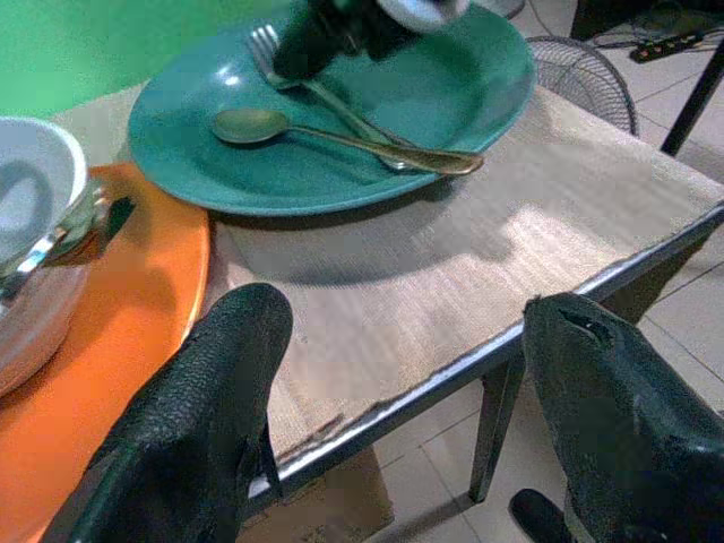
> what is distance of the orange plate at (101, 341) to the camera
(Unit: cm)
19.0 centimetres
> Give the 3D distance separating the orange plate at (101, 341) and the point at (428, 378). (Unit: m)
0.136 metres
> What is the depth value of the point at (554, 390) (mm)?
86 millimetres
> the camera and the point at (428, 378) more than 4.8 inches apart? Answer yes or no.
yes
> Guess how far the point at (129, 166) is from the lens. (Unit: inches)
9.5 inches
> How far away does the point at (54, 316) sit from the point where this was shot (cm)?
15.7 centimetres
